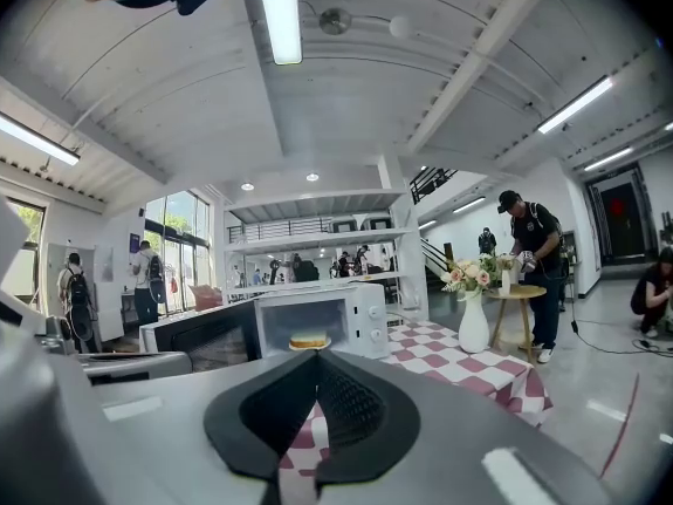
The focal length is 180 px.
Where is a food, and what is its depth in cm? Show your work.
Position in the image: (304, 339)
Endpoints: (290, 339), (327, 339)
Apparent size = 327 − 290 = 37 px
True size ≈ 12.9 cm
Depth = focal length × true size / apparent size = 180 × 12.9 / 37 = 62.8 cm
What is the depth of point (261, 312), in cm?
54.9
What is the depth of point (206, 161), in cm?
213.4
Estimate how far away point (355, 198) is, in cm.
179.6
